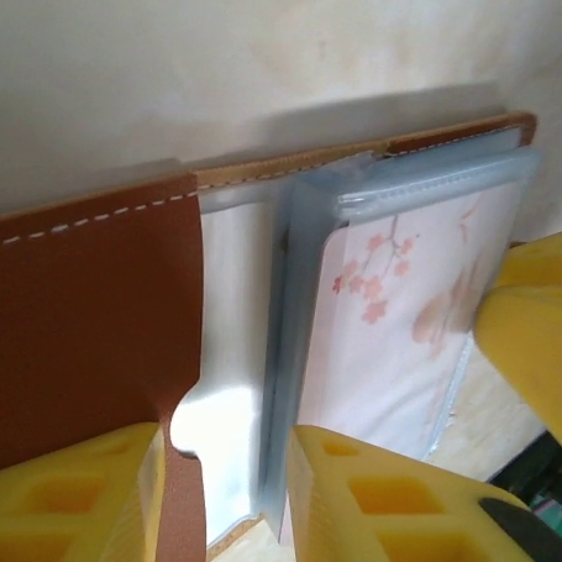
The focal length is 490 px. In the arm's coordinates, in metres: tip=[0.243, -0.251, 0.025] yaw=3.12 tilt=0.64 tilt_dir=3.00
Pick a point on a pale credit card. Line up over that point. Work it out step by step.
Pale credit card: pixel (416, 290)
Spot straight below the gripper: (197, 415)
Offset right in the image ≈ 0.045 m
Offset up in the image ≈ 0.023 m
Image right, in the arm's axes = (cos(yaw), sin(yaw)) = (cos(3.12), sin(3.12)) = (-1.000, 0.022)
Image up, in the arm's axes = (-sin(yaw), cos(yaw)) = (-0.022, -1.000)
Move = offset right × image right + offset up × image up = 0.045 × (-1.000, 0.022) + 0.023 × (-0.022, -1.000) = (-0.046, -0.022) m
Goal = tip + move = (0.243, -0.251) + (-0.046, -0.022) = (0.197, -0.273) m
Distance to move = √((-0.046)² + (-0.022)²) = 0.051 m
Already lined up (within 0.02 m)? 0.051 ≥ 0.02, so no
